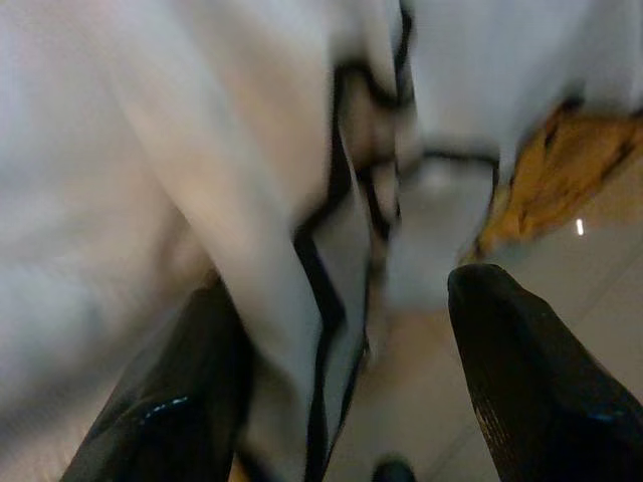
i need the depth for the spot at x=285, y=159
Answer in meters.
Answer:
around 0.079 meters
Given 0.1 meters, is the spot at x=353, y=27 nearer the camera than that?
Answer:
yes
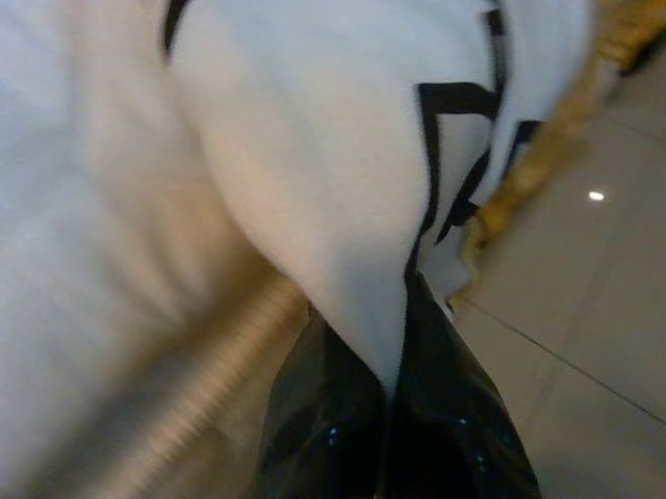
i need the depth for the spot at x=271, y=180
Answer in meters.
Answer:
around 0.065 meters
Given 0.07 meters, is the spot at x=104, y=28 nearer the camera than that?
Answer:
no
